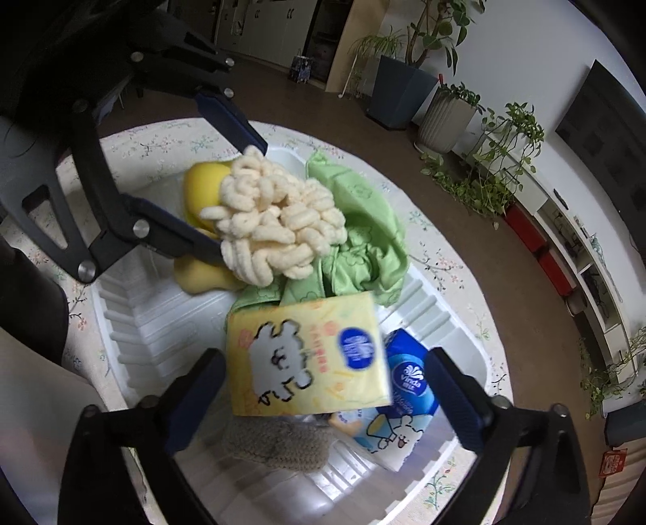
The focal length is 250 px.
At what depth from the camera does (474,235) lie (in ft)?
3.515

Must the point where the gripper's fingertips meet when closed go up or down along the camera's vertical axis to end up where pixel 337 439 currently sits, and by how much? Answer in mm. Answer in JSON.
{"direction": "down", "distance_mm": 56}

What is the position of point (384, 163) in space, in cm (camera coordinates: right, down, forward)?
(32.3, -62.8, 119.7)

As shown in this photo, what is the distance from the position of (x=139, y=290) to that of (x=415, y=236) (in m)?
0.244

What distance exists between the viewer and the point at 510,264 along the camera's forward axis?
41.20 inches

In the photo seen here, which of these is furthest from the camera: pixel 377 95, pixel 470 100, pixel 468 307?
pixel 377 95

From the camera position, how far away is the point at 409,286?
0.560 feet

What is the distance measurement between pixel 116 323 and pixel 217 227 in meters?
0.084

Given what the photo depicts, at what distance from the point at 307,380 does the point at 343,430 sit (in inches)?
1.37

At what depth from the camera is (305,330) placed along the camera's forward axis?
0.360ft

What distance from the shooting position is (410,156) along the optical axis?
132.8 cm

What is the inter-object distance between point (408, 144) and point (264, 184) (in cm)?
170.1

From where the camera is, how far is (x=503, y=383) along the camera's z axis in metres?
0.169

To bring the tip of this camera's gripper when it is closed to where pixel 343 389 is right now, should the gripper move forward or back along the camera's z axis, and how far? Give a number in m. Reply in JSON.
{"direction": "back", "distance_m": 0.030}

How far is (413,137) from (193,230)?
75.52 inches

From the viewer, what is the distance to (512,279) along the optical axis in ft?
3.244

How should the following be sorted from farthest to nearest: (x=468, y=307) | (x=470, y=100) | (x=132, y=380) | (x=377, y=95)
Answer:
(x=377, y=95), (x=470, y=100), (x=468, y=307), (x=132, y=380)

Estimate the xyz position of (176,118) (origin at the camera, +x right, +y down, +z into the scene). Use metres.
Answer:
(-0.940, -1.035, 1.118)

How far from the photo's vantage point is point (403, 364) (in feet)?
0.430

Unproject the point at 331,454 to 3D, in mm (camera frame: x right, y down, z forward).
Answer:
(5, 101, 118)

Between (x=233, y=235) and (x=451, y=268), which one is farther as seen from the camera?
(x=451, y=268)

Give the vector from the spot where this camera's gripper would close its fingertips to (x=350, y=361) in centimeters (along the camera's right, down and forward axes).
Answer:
(1.0, -0.2, -2.6)

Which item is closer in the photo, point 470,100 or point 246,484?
point 246,484

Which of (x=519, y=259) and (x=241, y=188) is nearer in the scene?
(x=241, y=188)

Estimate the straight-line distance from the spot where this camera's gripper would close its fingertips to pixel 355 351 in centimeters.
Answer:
2.8

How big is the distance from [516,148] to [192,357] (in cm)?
162.7

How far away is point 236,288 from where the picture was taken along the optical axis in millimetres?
148
